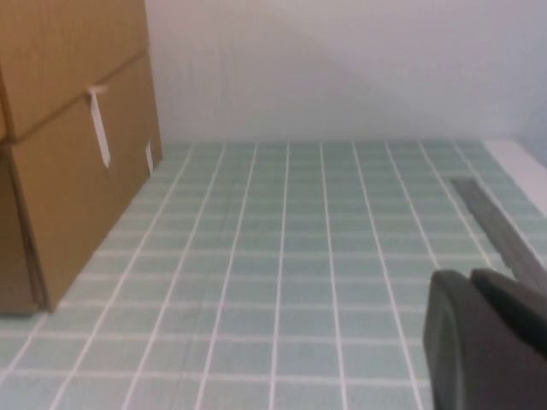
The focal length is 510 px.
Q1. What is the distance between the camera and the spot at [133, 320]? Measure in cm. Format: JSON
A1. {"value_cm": 41.7}

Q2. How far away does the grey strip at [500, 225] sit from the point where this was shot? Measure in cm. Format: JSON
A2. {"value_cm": 53.4}

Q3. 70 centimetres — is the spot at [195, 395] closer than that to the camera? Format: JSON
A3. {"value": true}

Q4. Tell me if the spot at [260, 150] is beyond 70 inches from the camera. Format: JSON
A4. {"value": false}

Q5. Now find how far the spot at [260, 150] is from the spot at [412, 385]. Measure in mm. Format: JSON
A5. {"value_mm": 468}

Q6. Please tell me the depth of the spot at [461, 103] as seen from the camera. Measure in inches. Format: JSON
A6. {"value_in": 29.0}

